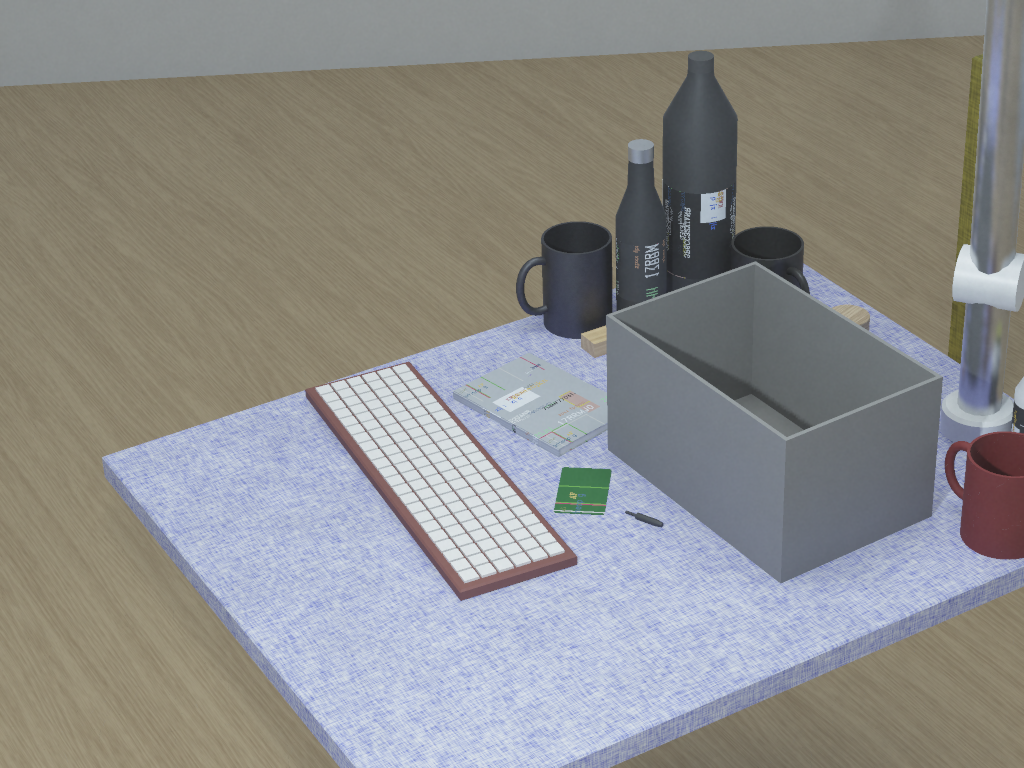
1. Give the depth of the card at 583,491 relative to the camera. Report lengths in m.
The depth of the card at 583,491 is 2.35 m.
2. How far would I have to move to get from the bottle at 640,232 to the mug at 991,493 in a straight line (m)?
The estimated distance from the mug at 991,493 to the bottle at 640,232 is 0.57 m.
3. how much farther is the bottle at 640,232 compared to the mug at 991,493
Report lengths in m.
The additional distance from the camera to the bottle at 640,232, beyond the mug at 991,493, is 0.38 m.
